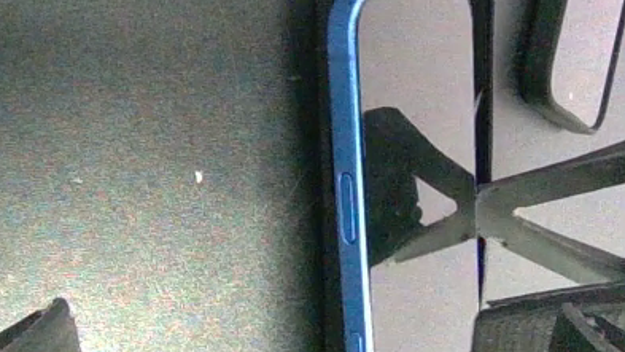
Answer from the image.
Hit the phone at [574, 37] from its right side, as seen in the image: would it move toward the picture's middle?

yes

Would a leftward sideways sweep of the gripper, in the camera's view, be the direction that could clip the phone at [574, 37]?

no

